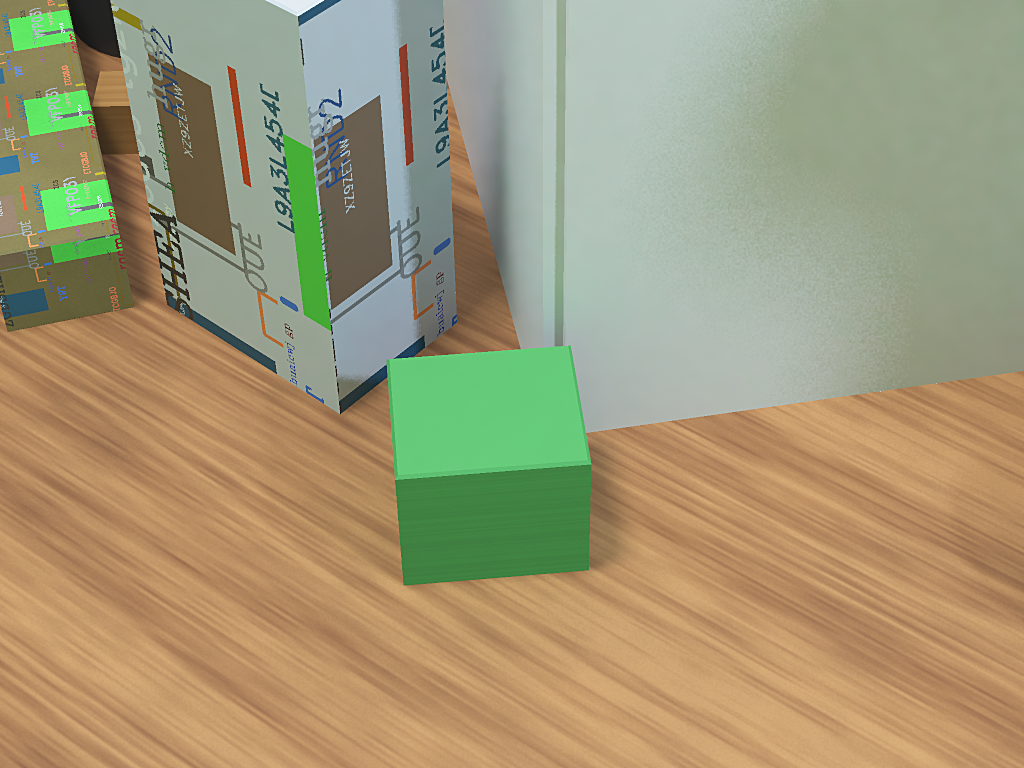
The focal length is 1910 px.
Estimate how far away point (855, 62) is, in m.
0.559
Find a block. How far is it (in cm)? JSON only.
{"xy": [489, 465], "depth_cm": 56.8}
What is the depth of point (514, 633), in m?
0.587
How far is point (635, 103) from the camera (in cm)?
55.5
